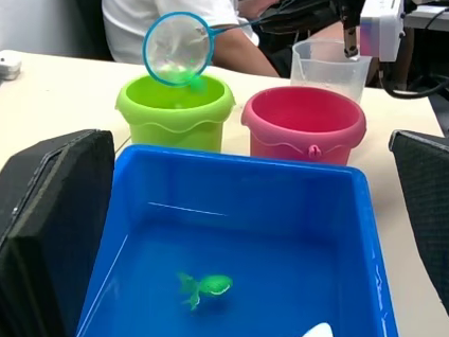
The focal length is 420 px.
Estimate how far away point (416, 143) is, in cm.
8.8
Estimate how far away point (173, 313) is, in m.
0.280
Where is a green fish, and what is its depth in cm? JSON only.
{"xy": [214, 285], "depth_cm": 29.0}
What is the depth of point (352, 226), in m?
0.288
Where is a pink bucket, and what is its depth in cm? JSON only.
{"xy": [312, 124], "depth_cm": 40.8}
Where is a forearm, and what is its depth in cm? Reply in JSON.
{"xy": [237, 53], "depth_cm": 85.3}
